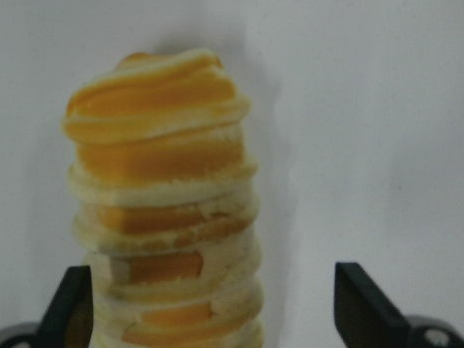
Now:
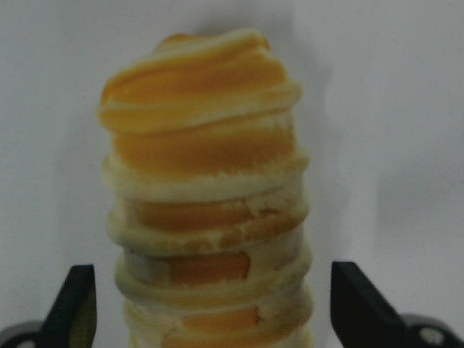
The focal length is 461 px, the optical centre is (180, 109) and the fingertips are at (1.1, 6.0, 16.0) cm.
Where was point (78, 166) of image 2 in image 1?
[45, 172]
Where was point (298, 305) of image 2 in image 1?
[248, 300]
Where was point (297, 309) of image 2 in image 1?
[247, 304]
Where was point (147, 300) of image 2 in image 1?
[108, 297]
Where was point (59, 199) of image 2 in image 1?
[28, 204]
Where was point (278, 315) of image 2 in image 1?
[229, 309]
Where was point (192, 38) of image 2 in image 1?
[150, 57]
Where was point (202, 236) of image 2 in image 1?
[158, 238]
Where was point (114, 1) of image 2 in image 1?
[80, 20]
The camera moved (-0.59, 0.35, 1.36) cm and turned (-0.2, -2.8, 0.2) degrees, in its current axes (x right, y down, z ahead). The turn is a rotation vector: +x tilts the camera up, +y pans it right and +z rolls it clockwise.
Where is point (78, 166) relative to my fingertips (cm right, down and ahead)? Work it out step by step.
Same point in image 1: (45, 172)
Lens distortion: small
Without the rotation = (45, 172) rotated by (0.2, 2.8, -0.2) degrees = (69, 170)
Shift in x = 69 - 78 = -9 px, too small to triangulate
Depth by eye ≈ 17.7 cm
Right of the camera = (x - centre x) · depth / focal length = (78 - 180) · 17.7 / 461 = -3.9 cm
Down from the camera = (y - centre y) · depth / focal length = (166 - 109) · 17.7 / 461 = 2.2 cm
Offset = (right, down, depth) - fingertips = (-3.9, 2.2, 17.7) - (1.1, 6.0, 16.0) = (-5.0, -3.8, 1.7) cm
Between the fingers? no
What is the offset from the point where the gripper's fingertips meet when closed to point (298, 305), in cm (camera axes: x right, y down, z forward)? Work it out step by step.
Same point in image 1: (248, 300)
Lens distortion: small
Without the rotation = (248, 300) rotated by (0.2, 2.8, -0.2) degrees = (272, 299)
Shift in x = 272 - 298 = -26 px
Pixels from centre = 272 - 180 = 92 px
Depth = (focal length · move right - pixels from centre · move ahead) / shift = (461 · (-0.59) - 92 · 1.36) / (-26) = (-271.99 - 125.12) / (-26) = -397.11 / (-26) = 15.3 cm
Right of the camera = (x - centre x) · depth / focal length = (298 - 180) · 15.3 / 461 = 3.9 cm
Down from the camera = (y - centre y) · depth / focal length = (305 - 109) · 15.3 / 461 = 6.5 cm
Offset = (right, down, depth) - fingertips = (3.9, 6.5, 15.3) - (1.1, 6.0, 16.0) = (2.8, 0.5, -0.7) cm
Between the fingers? maybe
